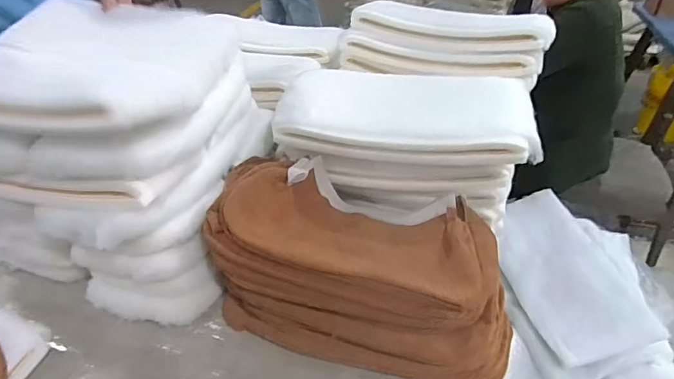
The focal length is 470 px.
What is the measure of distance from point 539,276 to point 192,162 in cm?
100.5

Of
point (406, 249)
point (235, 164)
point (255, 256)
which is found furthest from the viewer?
point (235, 164)

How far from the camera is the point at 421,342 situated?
734 mm

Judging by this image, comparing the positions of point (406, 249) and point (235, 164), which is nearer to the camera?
point (406, 249)

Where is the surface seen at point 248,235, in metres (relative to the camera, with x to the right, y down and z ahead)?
(-0.146, 0.076, 0.772)

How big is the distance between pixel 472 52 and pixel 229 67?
0.554 metres

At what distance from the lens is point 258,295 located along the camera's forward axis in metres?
0.780

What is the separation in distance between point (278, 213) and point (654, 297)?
4.186 ft

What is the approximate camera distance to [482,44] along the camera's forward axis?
3.470ft

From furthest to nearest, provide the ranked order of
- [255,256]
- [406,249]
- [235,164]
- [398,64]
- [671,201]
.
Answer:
[671,201] > [398,64] > [235,164] > [406,249] > [255,256]

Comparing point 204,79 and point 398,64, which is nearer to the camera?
point 204,79

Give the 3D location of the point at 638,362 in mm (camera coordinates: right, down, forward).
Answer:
(697, 401, 1135)

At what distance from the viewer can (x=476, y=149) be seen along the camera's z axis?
2.724ft

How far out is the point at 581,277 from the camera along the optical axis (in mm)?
1289

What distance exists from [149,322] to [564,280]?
104.8cm

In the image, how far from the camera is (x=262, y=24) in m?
1.431

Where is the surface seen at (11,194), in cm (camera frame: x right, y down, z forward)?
(-50.5, 0.7, 71.4)

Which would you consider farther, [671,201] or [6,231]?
[671,201]

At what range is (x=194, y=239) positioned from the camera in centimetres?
80.9

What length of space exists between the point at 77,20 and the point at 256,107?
1.284ft

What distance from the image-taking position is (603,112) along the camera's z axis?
4.971 ft

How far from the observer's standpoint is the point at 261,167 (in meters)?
0.846

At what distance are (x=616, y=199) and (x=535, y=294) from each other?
2.347 feet
